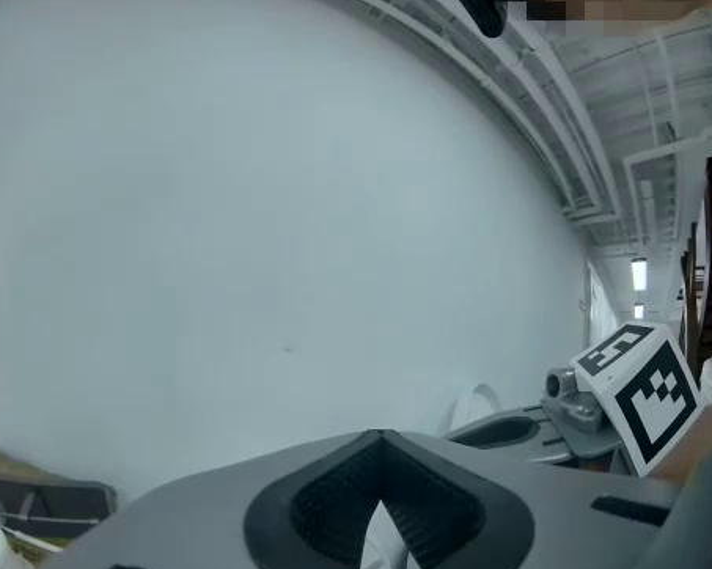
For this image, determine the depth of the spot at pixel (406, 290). 708 mm.
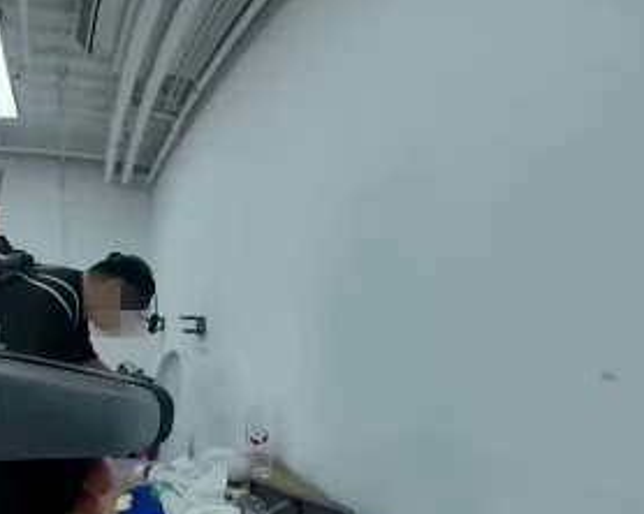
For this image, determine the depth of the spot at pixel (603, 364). 352 mm.
